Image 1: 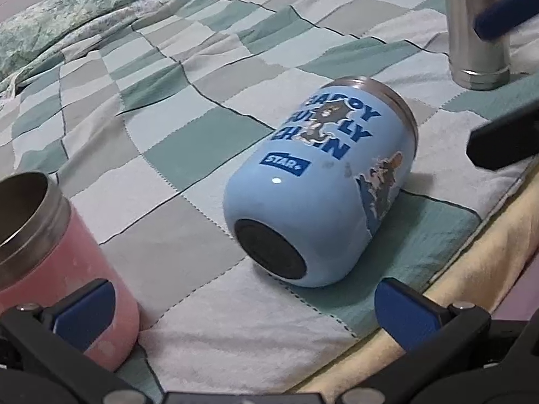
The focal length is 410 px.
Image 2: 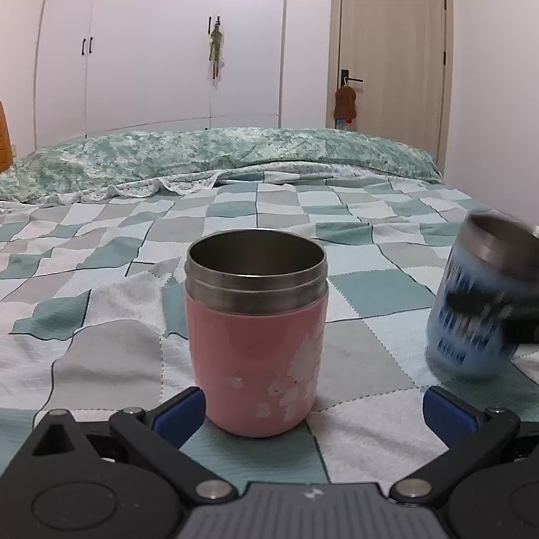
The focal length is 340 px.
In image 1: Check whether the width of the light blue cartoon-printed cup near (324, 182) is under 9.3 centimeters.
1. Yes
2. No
1. Yes
